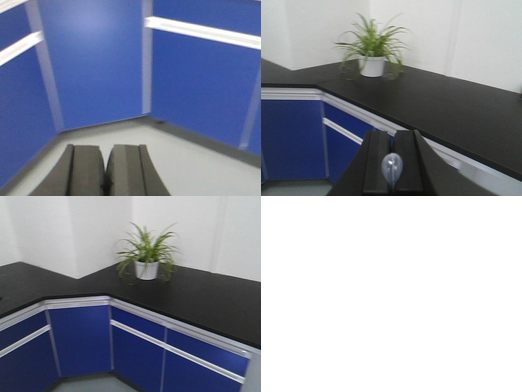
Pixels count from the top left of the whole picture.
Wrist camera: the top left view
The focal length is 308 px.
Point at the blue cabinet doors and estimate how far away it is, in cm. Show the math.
Pixel: (97, 57)
Opposite edges: (51, 64), (142, 52)
Apparent size = √((142 - 51)² + (64 - 52)²) = 92 px
Physical size ≈ 33.7 cm
Depth = focal length × physical size / apparent size = 308 × 33.7 / 92 = 112.8 cm
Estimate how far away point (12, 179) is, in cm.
107.8
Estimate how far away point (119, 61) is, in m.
1.147
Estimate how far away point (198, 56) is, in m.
1.047
